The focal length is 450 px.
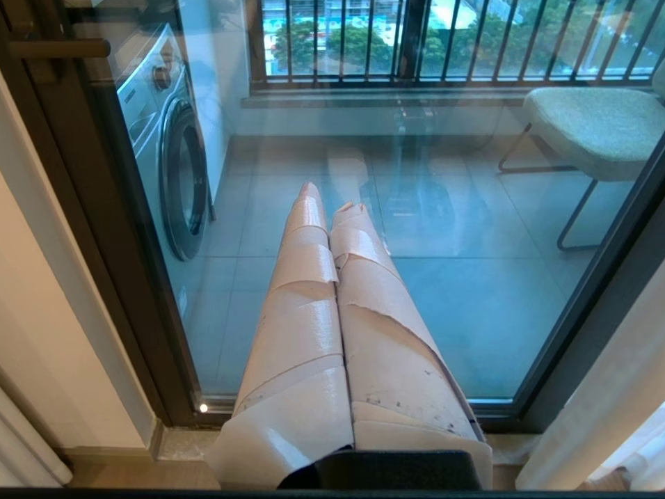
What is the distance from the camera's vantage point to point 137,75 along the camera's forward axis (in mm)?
618

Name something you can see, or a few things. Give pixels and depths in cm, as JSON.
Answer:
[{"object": "cushioned chair", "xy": [597, 128], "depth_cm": 70.7}]

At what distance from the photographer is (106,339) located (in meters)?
0.85

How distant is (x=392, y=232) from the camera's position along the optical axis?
838 mm

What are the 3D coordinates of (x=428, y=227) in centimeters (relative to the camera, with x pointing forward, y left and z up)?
(83.3, -17.0, 3.9)

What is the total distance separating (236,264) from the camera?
0.89 m

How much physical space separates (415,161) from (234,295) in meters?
0.46

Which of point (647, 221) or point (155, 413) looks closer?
point (647, 221)

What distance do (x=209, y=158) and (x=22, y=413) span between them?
2.428 feet

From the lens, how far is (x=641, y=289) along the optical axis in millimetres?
806

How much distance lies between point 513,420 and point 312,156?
0.92 m

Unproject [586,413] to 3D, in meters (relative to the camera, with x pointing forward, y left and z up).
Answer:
(0.885, -0.474, -0.308)

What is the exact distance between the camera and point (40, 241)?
2.067ft

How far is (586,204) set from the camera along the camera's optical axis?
0.80 metres

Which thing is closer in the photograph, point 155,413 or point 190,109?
point 190,109

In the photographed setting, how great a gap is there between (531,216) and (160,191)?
645 millimetres

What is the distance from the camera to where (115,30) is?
0.57 m
